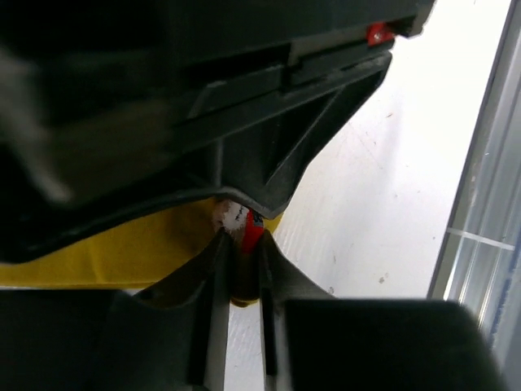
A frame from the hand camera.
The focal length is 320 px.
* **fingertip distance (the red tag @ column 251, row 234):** 0.8 inches.
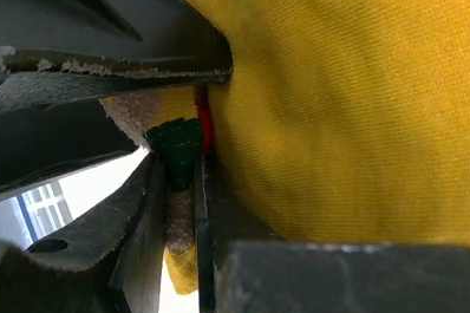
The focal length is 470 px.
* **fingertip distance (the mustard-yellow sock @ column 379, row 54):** 3.0 inches.
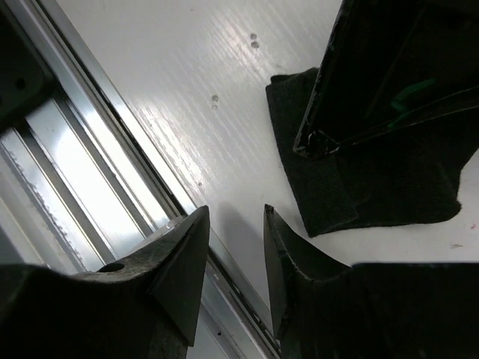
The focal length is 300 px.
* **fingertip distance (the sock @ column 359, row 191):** 2.6 inches.
